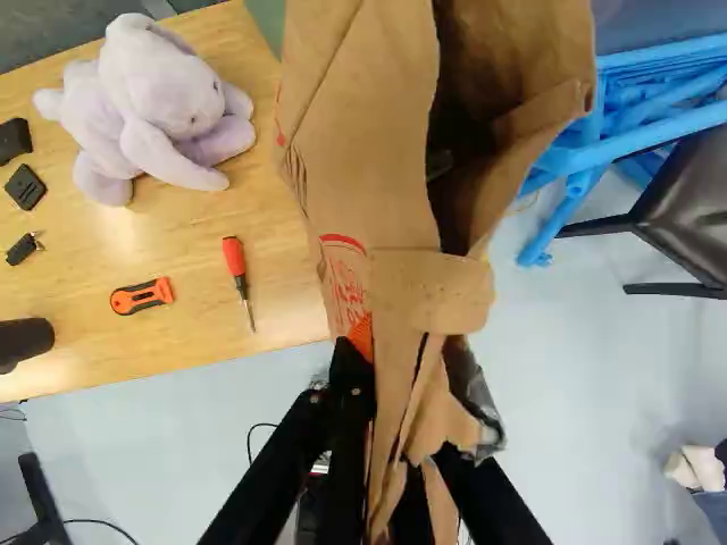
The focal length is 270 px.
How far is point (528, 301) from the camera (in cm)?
120.1
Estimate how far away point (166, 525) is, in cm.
126.5
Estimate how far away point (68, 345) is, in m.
0.486
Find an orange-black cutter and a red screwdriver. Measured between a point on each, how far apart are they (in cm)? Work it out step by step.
Orange-black cutter: pixel (130, 300), depth ~ 46.5 cm
Red screwdriver: pixel (231, 243), depth ~ 44.7 cm
Difference across the image ~ 21.3 cm
Depth difference = 46.5 - 44.7 = 1.8 cm
Total distance = sqrt(difference across the image**2 + depth difference**2) = sqrt(21.3**2 + 1.8**2) = 21.4 cm
